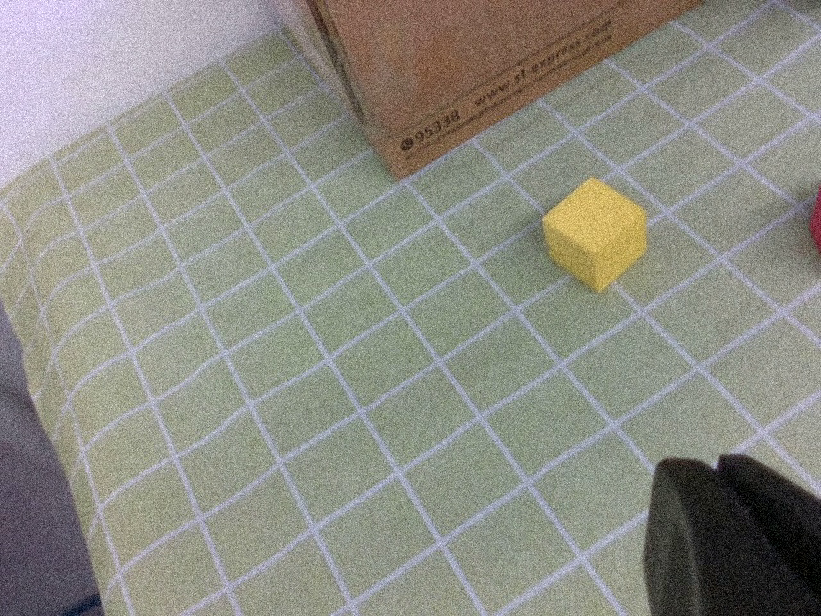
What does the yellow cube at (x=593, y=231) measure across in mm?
Roughly 49 millimetres.
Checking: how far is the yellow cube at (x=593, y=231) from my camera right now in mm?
Roughly 380 millimetres from the viewpoint.
